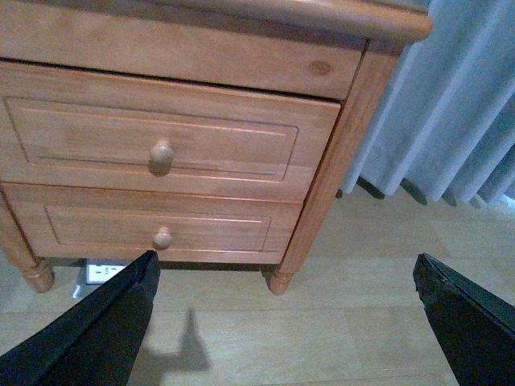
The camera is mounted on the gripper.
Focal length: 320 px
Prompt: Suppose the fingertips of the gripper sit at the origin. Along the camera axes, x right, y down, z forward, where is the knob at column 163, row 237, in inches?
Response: (-5.6, 1.4, 14.1)

